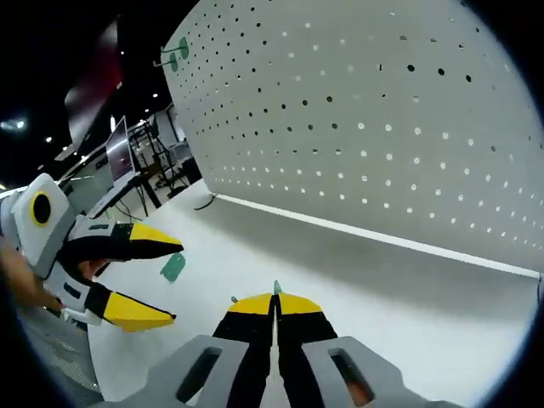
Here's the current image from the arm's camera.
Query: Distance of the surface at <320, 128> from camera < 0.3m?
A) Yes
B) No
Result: A
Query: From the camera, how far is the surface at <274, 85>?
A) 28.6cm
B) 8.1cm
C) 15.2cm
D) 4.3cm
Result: C
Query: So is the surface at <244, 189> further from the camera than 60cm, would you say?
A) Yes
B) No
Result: B
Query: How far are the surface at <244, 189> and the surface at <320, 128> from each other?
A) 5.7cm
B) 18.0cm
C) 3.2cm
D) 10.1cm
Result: B
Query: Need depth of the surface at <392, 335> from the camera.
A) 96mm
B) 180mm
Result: A
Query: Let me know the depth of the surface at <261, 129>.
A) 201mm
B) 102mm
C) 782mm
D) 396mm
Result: A
